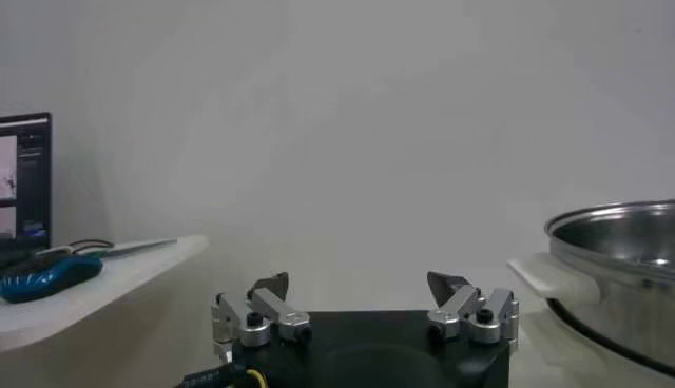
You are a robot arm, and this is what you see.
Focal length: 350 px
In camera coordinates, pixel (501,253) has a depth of 61.5 cm.
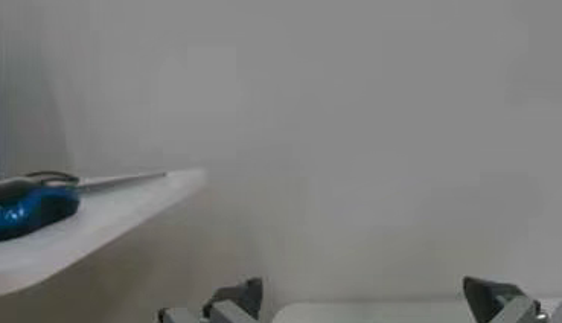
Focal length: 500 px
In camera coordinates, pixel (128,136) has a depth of 74.4 cm.
